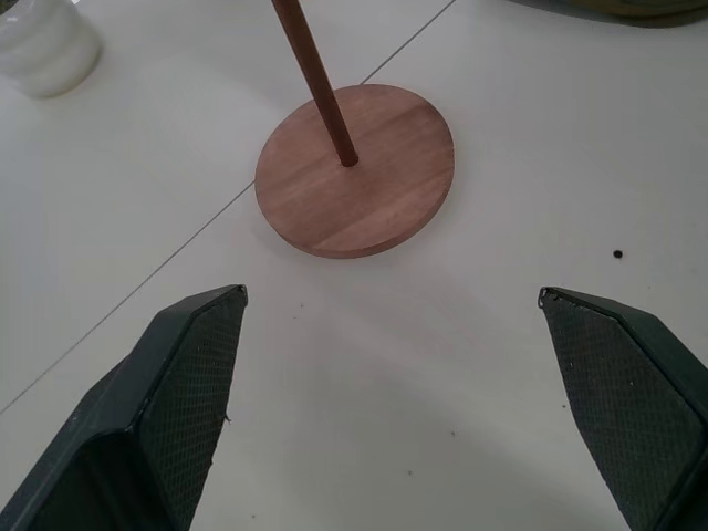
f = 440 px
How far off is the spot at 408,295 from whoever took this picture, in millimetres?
The spot at 408,295 is at a depth of 258 millimetres.
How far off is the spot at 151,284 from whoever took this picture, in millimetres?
The spot at 151,284 is at a depth of 310 millimetres.
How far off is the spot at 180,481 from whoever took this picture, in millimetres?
The spot at 180,481 is at a depth of 67 millimetres.
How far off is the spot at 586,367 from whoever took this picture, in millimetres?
The spot at 586,367 is at a depth of 84 millimetres.
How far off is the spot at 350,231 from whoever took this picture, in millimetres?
The spot at 350,231 is at a depth of 280 millimetres.
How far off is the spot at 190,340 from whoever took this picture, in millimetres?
The spot at 190,340 is at a depth of 72 millimetres.
